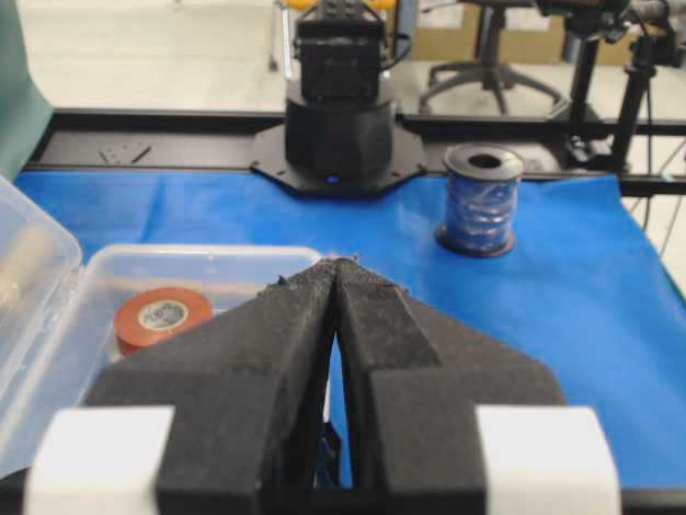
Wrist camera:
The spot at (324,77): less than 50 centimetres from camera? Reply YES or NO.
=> NO.
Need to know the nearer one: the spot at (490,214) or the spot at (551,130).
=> The spot at (490,214).
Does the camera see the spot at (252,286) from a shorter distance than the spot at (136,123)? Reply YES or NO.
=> YES.
